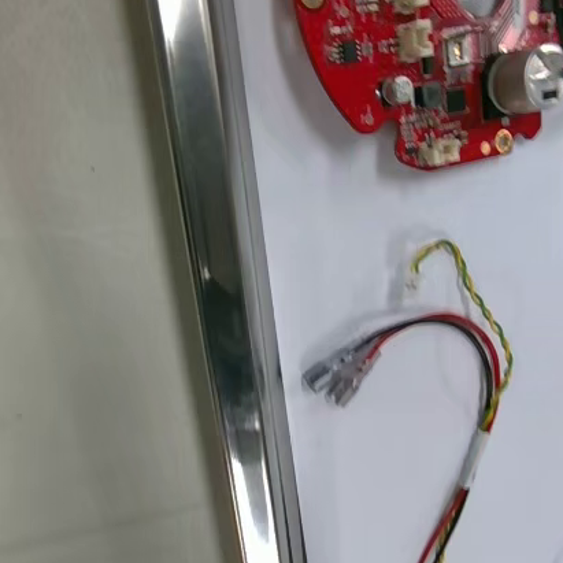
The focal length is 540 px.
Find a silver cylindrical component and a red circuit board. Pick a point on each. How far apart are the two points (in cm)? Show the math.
Silver cylindrical component: at (541, 78), depth: about 14.4 cm
Red circuit board: at (348, 14), depth: about 13.6 cm
Offset in the image plane: about 5.4 cm
Depth offset = 14.4 - 13.6 = 0.8 cm
Distance = sqrt(offset in the image plane^2 + depth offset^2) = sqrt(5.4^2 + 0.8^2) = 5.5 cm
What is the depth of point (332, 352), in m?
0.178
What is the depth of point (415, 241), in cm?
17.3
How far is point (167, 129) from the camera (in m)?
0.133
